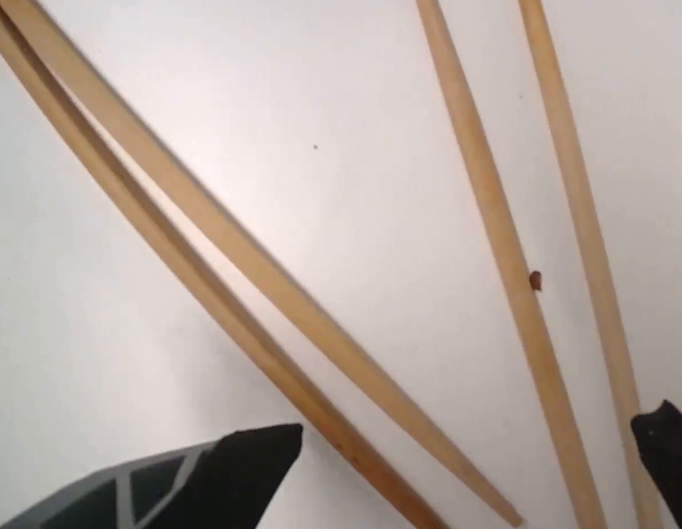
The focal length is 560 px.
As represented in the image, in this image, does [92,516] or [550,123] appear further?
[550,123]

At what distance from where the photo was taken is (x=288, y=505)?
137 mm

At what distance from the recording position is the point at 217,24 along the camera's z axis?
0.423 feet

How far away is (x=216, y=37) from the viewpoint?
0.424 feet

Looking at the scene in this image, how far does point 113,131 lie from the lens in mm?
132

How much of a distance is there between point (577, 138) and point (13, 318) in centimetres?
14.1

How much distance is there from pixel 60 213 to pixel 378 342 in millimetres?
79

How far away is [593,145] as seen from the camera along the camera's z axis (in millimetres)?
125

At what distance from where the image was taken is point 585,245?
0.127 meters

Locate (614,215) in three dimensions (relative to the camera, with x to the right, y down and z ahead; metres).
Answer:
(0.065, -0.013, 0.126)

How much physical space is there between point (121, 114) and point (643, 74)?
12.3 cm

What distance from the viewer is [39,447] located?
139 mm

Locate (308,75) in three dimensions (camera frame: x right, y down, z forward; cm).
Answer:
(-0.8, -4.3, 12.9)

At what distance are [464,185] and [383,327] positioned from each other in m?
0.039

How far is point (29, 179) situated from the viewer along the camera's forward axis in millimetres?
134

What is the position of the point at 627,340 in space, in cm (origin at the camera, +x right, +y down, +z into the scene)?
(7.1, 1.9, 12.8)

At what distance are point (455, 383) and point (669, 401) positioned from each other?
0.189ft

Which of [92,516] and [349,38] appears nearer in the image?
[92,516]

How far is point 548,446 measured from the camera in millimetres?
131
